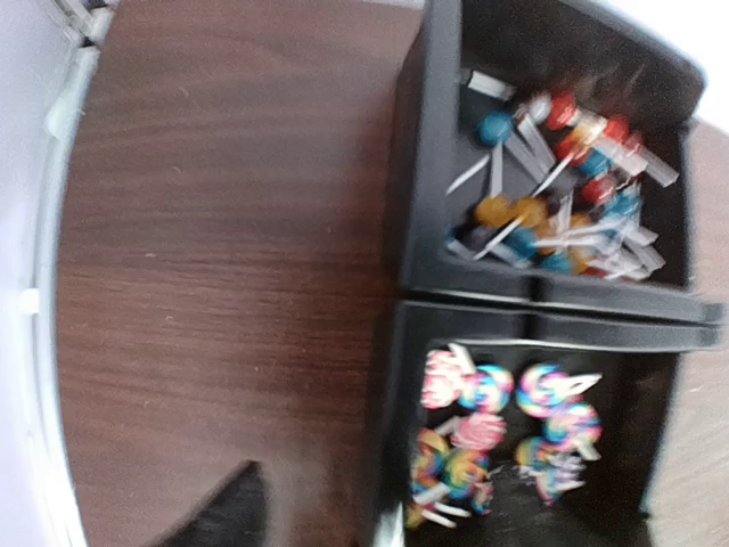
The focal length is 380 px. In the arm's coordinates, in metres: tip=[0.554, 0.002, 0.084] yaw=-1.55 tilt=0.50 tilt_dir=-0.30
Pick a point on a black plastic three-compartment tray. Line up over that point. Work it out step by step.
Black plastic three-compartment tray: at (538, 45)
Going straight down, the gripper lands at: (378, 483)
Error right in the image ≈ 0.072 m
Error up in the image ≈ 0.157 m
Image right, in the arm's axes = (cos(yaw), sin(yaw)) = (cos(-1.55), sin(-1.55)) = (0.021, -1.000)
Image up, in the arm's axes = (-sin(yaw), cos(yaw)) = (1.000, 0.021)
Move = error right × image right + error up × image up = 0.072 × (0.021, -1.000) + 0.157 × (1.000, 0.021) = (0.159, -0.069) m
Goal = tip + move = (0.554, 0.002) + (0.159, -0.069) = (0.713, -0.067) m
Distance to move = √(0.159² + (-0.069)²) = 0.173 m
Already lined up (within 0.02 m)? 0.173 ≥ 0.02, so no
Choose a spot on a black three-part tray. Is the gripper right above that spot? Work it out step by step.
Black three-part tray: at (627, 331)
Going straight down, the gripper lands at: (378, 483)
Error right in the image ≈ 0.074 m
Error up in the image ≈ 0.039 m
Image right, in the arm's axes = (cos(yaw), sin(yaw)) = (cos(-1.55), sin(-1.55)) = (0.021, -1.000)
Image up, in the arm's axes = (-sin(yaw), cos(yaw)) = (1.000, 0.021)
Move = error right × image right + error up × image up = 0.074 × (0.021, -1.000) + 0.039 × (1.000, 0.021) = (0.041, -0.073) m
Goal = tip + move = (0.554, 0.002) + (0.041, -0.073) = (0.595, -0.071) m
Distance to move = √(0.041² + (-0.073)²) = 0.084 m
Lined up (within 0.02 m)? 0.084 ≥ 0.02, so no
